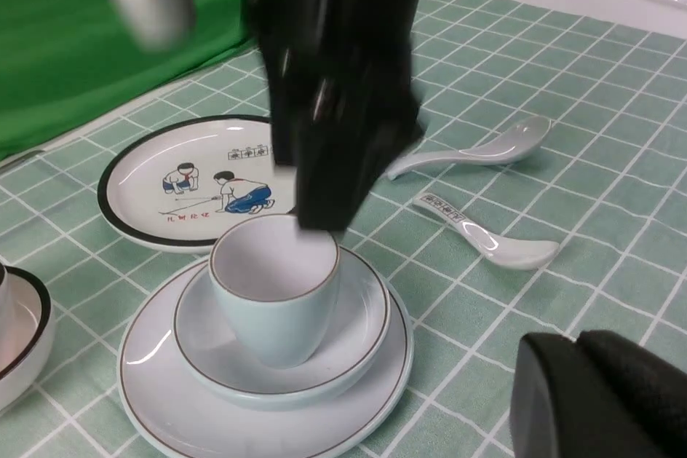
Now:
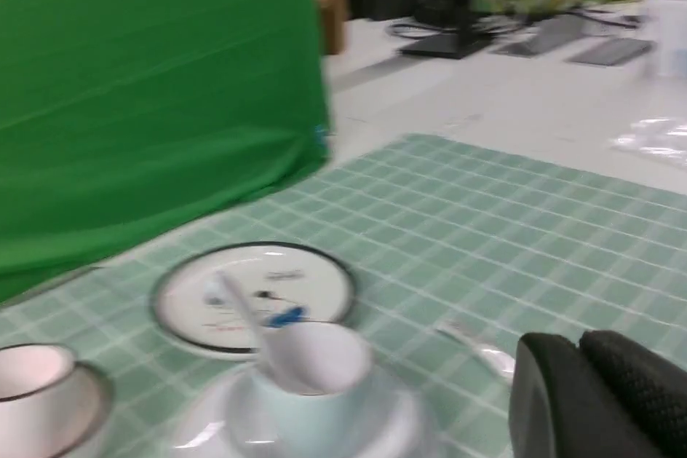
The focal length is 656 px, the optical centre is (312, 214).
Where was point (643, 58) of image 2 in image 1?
out of view
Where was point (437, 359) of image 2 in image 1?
[413, 239]
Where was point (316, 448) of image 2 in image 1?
[279, 350]
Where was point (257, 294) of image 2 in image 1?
[217, 176]
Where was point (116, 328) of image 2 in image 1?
[63, 219]
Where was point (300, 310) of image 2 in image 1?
[266, 191]
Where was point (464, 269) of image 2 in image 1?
[444, 135]
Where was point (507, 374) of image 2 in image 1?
[488, 253]
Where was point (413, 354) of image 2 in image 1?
[385, 236]
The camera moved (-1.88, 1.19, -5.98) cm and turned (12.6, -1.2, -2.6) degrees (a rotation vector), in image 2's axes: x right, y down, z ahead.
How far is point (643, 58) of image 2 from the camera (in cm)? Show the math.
In image 1: out of view, so can't triangulate
Depth ≈ 145.4 cm
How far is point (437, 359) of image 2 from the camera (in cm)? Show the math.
In image 1: (413, 239)
Lens distortion: small
With the camera's turn undone = (413, 239) rotated by (-12.6, 1.2, 2.6) degrees = (426, 393)
Parallax in y = 393 - 359 = 34 px
Pixels from centre = 393 - 214 = 179 px
Depth = (focal length * move down - pixels from centre * move ahead) / parallax = (656 * 1.19 - 179 * (-5.98)) / 34 = (780.64 - (-1070.42)) / 34 = 1851.06 / 34 = 54.4 cm
